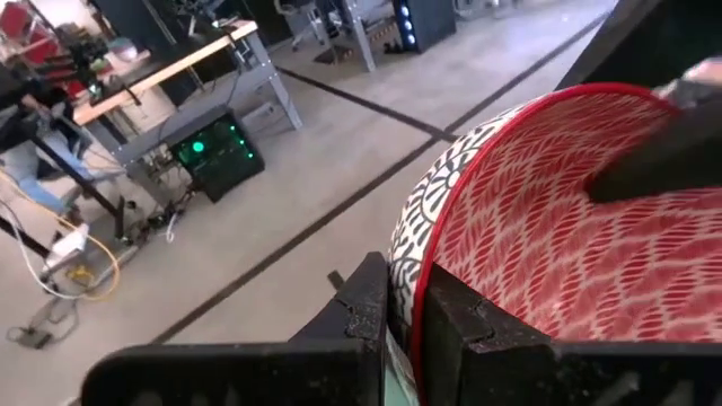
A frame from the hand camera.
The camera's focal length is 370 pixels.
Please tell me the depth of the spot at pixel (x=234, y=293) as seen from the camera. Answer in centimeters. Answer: 183.7 centimeters
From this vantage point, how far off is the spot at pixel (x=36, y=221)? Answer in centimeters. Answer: 241.3 centimeters
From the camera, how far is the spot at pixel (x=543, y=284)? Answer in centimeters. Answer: 14.3 centimeters
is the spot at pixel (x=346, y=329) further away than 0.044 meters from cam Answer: yes
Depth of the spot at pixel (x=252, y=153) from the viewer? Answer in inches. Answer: 102.1 inches
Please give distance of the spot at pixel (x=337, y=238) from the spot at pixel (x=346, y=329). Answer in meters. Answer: 1.862 meters
